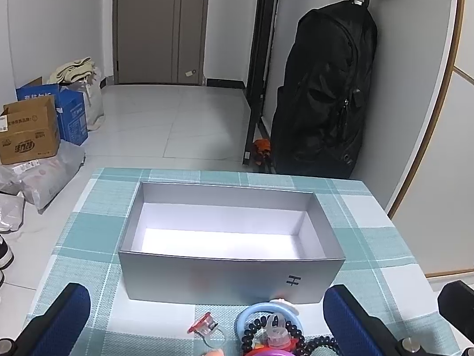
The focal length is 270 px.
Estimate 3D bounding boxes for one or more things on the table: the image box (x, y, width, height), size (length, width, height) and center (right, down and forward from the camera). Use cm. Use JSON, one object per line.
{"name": "gray rectangular box", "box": [119, 182, 226, 123], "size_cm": [18.9, 10.3, 6.1], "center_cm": [-0.5, 5.9, 24.7]}

